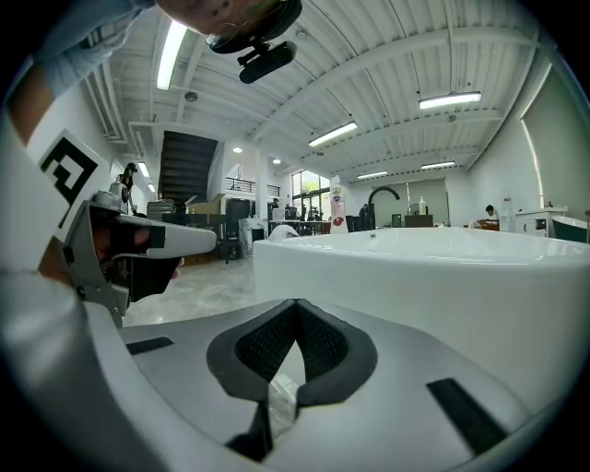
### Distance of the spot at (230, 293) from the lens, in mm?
Close to 1149 millimeters.

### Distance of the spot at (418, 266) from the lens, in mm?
Close to 114 millimeters.

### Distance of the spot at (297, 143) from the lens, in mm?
Close to 3426 millimeters.

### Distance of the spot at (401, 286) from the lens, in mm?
Close to 126 millimeters.

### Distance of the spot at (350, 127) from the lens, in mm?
Close to 2280 millimeters.

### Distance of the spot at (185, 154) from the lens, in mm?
Close to 2647 millimeters.

